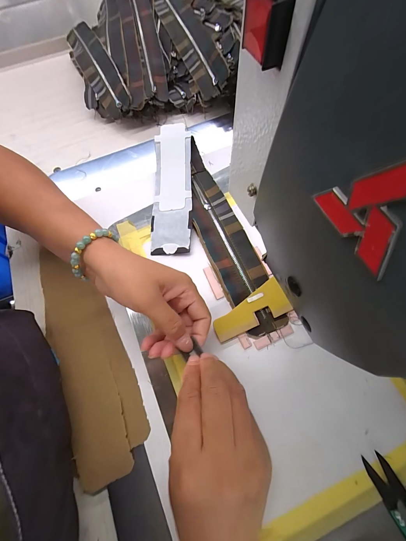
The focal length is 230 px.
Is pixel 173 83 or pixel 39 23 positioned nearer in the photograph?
pixel 173 83

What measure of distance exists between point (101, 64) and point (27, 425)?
1.730 ft

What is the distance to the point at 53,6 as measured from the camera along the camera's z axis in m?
0.703

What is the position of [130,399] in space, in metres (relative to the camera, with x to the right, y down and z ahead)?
(-0.075, 0.135, 0.242)

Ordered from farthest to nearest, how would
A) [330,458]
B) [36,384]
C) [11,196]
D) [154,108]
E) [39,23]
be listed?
1. [39,23]
2. [154,108]
3. [11,196]
4. [330,458]
5. [36,384]

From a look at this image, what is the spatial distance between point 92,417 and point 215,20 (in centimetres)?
60.6

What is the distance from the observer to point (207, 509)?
0.136 metres

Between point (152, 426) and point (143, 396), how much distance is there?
1.16 inches

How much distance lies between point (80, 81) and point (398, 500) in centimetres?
78.2

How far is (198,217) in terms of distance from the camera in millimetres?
315

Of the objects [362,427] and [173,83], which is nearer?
[362,427]

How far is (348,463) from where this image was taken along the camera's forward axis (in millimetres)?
214

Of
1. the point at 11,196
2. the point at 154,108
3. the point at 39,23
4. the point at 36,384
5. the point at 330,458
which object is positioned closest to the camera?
the point at 36,384

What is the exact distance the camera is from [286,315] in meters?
0.268

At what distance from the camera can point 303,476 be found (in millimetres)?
214

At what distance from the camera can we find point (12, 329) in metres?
0.211

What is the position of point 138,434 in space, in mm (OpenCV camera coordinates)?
(-64, 164, 232)

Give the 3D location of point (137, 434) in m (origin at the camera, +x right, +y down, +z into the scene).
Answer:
(-0.065, 0.164, 0.232)

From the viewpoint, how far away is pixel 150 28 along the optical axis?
0.418m

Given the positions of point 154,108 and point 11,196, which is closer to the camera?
point 11,196

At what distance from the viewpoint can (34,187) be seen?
250 millimetres

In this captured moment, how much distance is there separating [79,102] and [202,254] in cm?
39.2

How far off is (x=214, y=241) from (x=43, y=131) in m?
0.402
